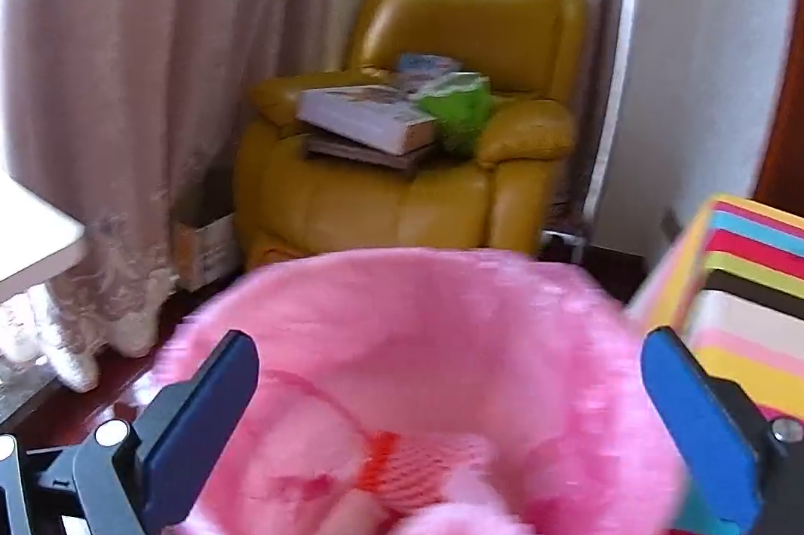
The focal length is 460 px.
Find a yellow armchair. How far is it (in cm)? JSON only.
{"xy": [512, 33], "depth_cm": 152.2}
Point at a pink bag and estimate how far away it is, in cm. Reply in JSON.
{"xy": [512, 349], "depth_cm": 27.2}
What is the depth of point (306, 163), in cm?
112.9
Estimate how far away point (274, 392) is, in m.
0.268
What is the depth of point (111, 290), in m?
0.847
